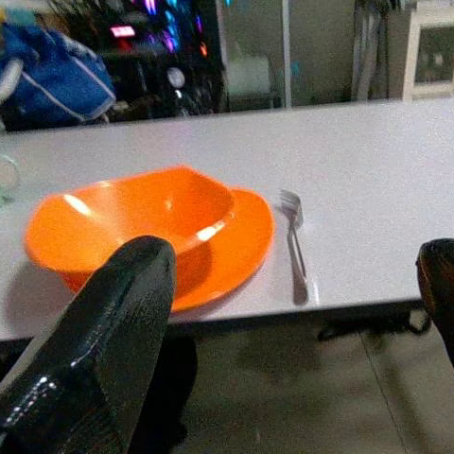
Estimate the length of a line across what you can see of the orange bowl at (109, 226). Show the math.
Actual size ≈ 16.7 cm
Edges: (28, 254), (227, 187)
Size in pixels = √((227 - 28)² + (254 - 187)²) = 210 px
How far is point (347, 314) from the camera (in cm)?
28.3
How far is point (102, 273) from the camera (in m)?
0.075
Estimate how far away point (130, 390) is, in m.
0.071
